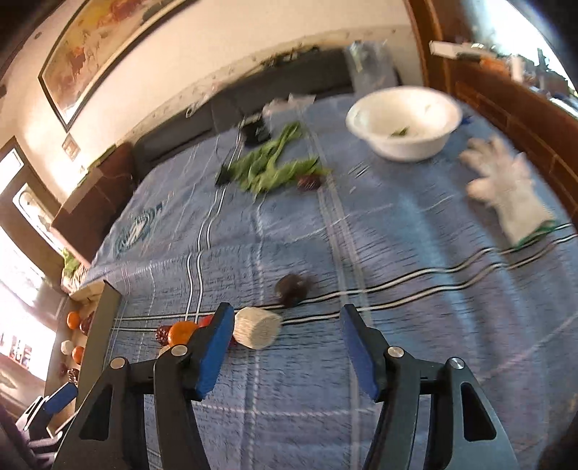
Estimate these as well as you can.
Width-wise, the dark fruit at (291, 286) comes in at 2 cm.
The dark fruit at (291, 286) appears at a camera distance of 17 cm.
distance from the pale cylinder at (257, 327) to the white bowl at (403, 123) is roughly 32 cm
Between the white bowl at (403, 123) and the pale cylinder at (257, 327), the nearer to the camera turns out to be the pale cylinder.
